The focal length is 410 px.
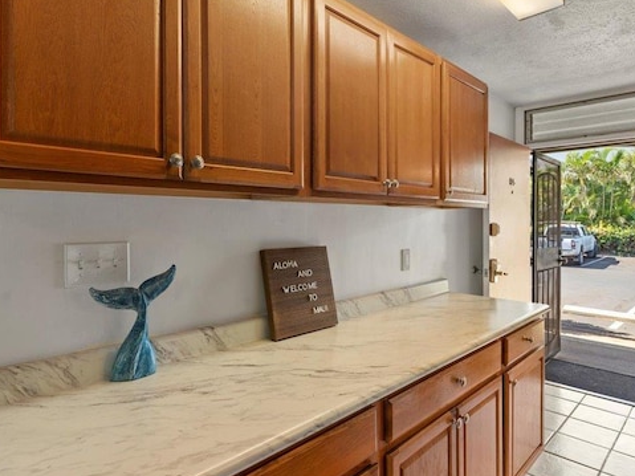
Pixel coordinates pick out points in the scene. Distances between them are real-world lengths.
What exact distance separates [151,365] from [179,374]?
0.28ft

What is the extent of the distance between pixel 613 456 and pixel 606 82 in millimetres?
2435

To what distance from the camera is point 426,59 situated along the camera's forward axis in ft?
6.07

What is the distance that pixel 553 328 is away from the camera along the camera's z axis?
396cm

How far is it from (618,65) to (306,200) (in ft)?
7.54

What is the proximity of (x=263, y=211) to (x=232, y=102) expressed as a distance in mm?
587

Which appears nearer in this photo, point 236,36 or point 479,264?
point 236,36

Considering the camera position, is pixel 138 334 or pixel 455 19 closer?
pixel 138 334

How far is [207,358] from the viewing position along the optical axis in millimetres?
1397

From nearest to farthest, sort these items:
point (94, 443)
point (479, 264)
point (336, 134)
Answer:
point (94, 443)
point (336, 134)
point (479, 264)

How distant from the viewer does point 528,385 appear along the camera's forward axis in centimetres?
205

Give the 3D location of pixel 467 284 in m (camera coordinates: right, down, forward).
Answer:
(1.08, 0.33, 2.94)

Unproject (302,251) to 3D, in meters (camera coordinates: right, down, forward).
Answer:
(-0.06, 0.05, 1.77)

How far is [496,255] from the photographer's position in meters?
2.94

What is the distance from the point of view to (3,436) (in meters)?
0.90

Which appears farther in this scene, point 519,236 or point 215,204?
point 519,236

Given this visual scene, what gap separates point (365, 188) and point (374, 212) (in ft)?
2.06

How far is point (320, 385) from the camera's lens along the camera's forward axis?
1.17 m

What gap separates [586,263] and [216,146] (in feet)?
33.6

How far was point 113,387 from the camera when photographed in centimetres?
117

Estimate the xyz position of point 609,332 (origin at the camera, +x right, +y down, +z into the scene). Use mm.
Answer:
(3536, 1133, 4918)

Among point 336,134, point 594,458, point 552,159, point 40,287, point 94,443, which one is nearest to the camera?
point 94,443

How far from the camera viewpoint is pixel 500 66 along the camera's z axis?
2.54 meters
